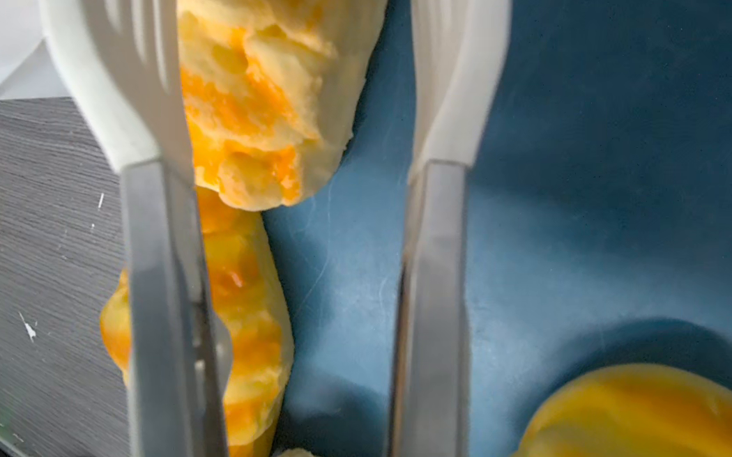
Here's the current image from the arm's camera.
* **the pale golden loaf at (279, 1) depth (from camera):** 0.112 meters
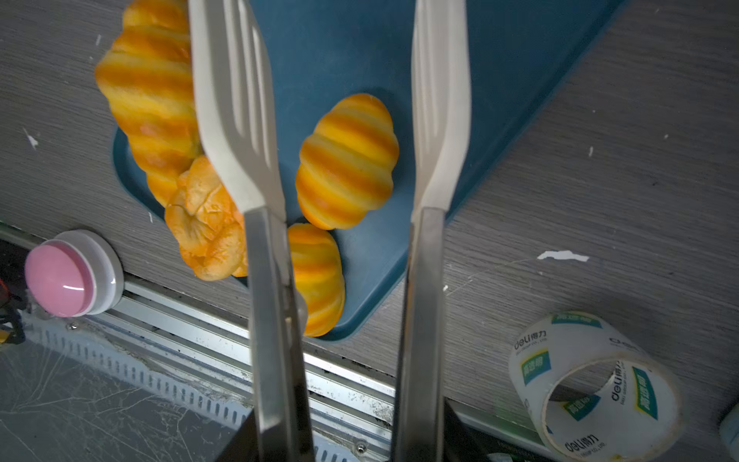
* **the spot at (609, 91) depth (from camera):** 0.168 meters
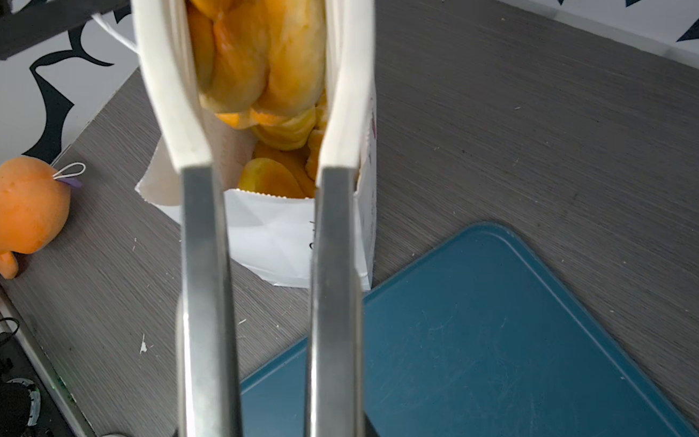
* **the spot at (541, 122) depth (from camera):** 0.451 meters
